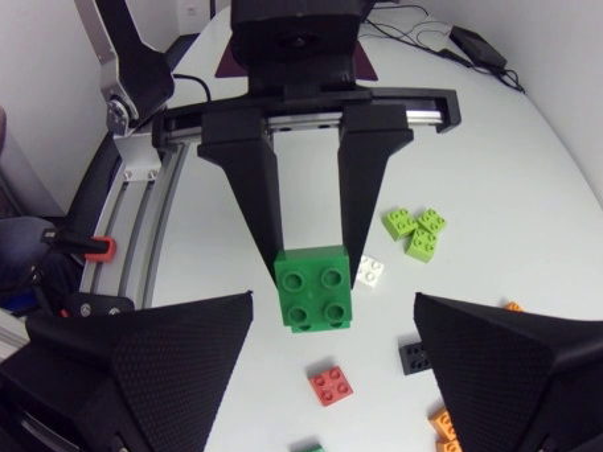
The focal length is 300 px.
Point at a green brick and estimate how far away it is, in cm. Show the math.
Pixel: (312, 270)
Endpoints: (280, 292), (350, 286)
Apparent size = √((350 - 280)² + (292 - 286)²) = 70 px
True size ≈ 3.0 cm
Distance from the camera = focal length · true size / apparent size = 300 · 3.0 / 70 = 12.9 cm
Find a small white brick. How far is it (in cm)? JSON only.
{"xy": [370, 268], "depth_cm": 32.5}
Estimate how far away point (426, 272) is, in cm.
35.5
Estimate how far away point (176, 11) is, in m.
1.850
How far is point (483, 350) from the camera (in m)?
0.068
